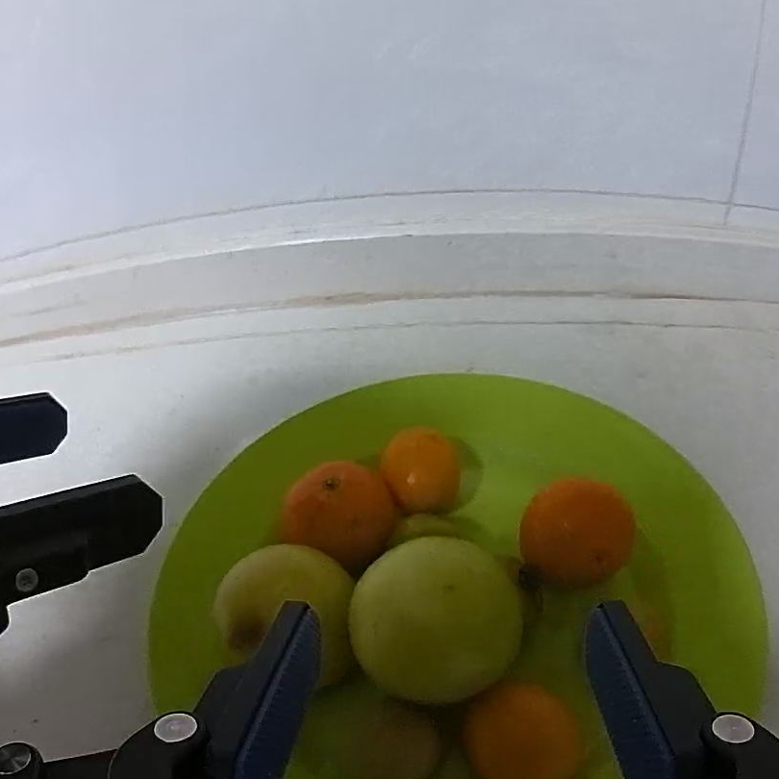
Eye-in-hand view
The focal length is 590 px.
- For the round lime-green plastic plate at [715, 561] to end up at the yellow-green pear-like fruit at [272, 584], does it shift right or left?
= left
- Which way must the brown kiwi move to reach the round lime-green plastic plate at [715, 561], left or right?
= right
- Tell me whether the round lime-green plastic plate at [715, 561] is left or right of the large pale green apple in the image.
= right
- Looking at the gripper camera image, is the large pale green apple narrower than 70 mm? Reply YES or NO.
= YES
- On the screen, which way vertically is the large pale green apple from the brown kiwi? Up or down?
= up
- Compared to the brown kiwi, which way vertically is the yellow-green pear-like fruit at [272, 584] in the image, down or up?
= up
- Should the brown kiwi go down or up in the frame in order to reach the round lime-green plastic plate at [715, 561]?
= up
